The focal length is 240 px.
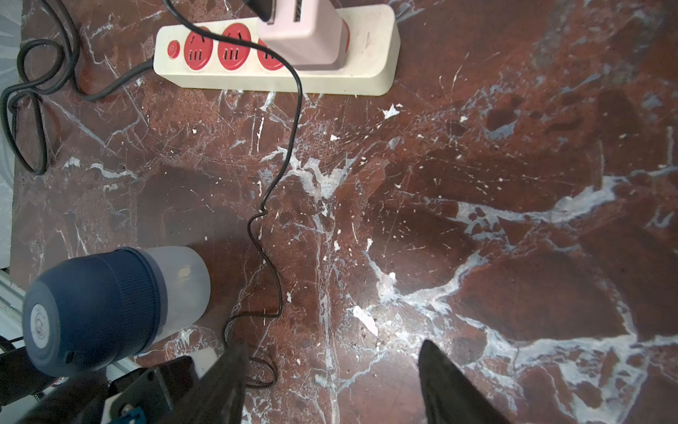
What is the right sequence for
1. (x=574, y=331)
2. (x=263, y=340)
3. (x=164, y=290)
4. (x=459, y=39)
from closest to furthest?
(x=574, y=331), (x=459, y=39), (x=164, y=290), (x=263, y=340)

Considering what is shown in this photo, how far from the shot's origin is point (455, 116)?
0.563 feet

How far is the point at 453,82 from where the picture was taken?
0.564 ft

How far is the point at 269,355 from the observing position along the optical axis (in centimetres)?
23.4

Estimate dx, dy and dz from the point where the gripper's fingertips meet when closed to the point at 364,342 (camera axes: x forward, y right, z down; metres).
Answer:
(0.103, 0.027, 0.050)

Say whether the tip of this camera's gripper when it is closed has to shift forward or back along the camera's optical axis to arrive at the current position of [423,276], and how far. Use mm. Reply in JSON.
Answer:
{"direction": "forward", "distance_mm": 85}

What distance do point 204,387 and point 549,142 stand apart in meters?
0.214

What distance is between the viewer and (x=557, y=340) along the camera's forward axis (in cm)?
15.0

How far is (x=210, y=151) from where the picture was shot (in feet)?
0.861

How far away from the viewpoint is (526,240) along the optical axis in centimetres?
15.6

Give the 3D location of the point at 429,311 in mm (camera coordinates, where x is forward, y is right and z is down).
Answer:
(179, 74, 68)

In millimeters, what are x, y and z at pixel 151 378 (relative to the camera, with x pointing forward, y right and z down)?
(126, -95, 81)

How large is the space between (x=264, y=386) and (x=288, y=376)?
30mm

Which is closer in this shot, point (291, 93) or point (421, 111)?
point (421, 111)

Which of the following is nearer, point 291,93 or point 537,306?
point 537,306

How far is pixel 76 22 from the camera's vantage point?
0.365 m

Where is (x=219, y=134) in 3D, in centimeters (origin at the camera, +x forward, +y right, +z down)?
(25.7, -12.1, -8.0)

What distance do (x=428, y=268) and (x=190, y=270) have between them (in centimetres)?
22.5

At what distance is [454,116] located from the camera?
17.2 centimetres

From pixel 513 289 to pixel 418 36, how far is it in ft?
0.596

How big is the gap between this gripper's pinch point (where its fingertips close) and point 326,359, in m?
0.135

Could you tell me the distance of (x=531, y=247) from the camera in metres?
0.155

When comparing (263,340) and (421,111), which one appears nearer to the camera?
(421,111)

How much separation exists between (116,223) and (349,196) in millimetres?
339

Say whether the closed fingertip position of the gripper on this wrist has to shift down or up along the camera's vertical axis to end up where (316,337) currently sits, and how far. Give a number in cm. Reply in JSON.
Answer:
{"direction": "down", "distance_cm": 5.3}

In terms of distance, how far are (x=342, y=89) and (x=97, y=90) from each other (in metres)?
0.387

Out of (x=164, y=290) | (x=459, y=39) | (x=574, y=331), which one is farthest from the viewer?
(x=164, y=290)
